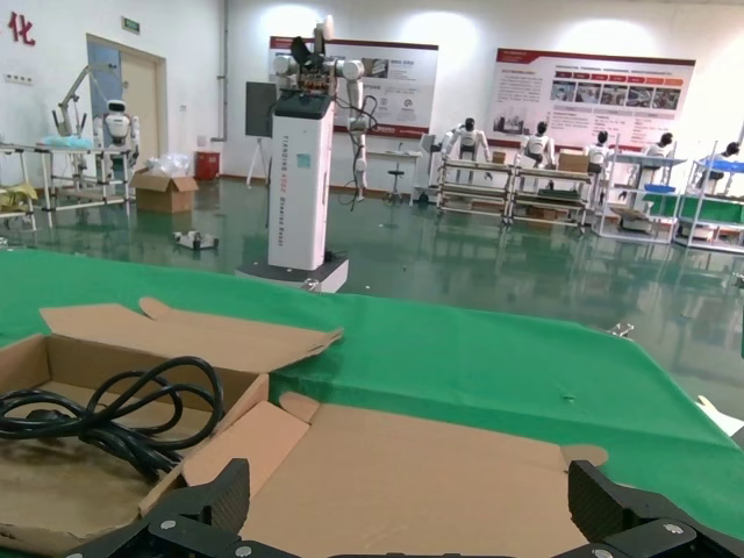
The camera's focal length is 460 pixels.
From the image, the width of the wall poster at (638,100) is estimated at 114.5 centimeters.
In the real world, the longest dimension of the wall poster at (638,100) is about 243.3 centimeters.
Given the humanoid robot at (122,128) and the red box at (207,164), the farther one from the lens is the red box.
